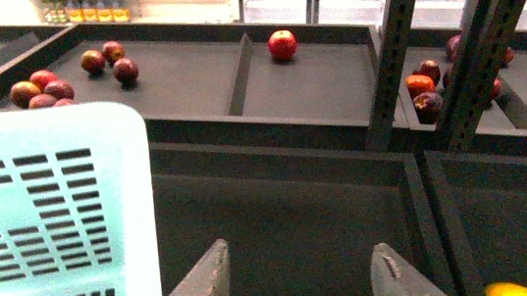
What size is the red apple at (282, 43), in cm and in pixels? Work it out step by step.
Physical size ≈ 10.3 cm
Endpoints: (282, 30), (282, 60)
Size in the image = 60 - 30 = 30 px
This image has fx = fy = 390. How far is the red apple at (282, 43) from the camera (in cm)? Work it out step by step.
Distance from the camera = focal length · physical size / size in the image = 390 · 10.3 / 30 = 133.9 cm
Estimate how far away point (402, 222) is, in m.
0.723
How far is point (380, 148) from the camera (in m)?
0.836
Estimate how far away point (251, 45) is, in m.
1.449
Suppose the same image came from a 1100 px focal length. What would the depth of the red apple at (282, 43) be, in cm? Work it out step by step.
Distance from the camera = focal length · physical size / size in the image = 1100 · 10.3 / 30 = 377.7 cm
